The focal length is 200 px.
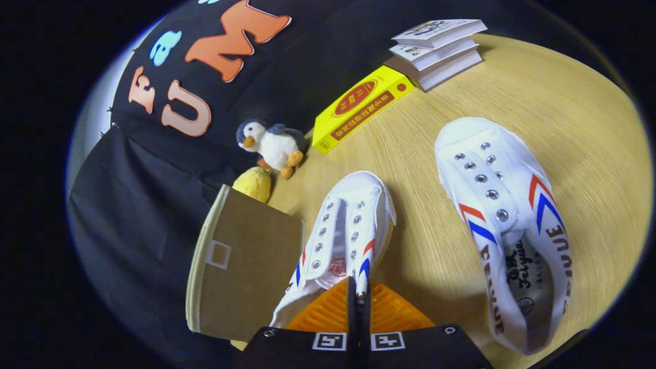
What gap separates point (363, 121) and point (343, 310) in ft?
1.39

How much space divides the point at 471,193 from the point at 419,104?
272 mm

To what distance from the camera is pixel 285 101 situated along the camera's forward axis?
72.9cm

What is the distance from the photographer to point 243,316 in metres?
0.19

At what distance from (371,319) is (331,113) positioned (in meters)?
0.54

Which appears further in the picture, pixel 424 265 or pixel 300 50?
pixel 300 50

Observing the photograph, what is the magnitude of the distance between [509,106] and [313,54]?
63.9 centimetres

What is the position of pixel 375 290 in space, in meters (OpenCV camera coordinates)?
(0.028, 0.077, 0.109)

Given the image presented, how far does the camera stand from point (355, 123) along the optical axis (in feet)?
1.43

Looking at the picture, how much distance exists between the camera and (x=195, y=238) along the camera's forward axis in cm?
94.0

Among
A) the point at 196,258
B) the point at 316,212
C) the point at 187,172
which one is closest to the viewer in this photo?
the point at 196,258

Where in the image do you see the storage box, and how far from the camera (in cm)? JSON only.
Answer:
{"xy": [247, 262], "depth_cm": 25.0}

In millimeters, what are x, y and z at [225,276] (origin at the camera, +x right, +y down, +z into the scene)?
(-138, 130, 212)

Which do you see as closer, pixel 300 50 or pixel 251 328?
pixel 251 328

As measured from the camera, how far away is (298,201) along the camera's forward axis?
0.47 m

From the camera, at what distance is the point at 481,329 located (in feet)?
0.26

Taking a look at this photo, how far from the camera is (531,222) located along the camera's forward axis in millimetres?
79

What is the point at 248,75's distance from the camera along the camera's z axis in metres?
0.63
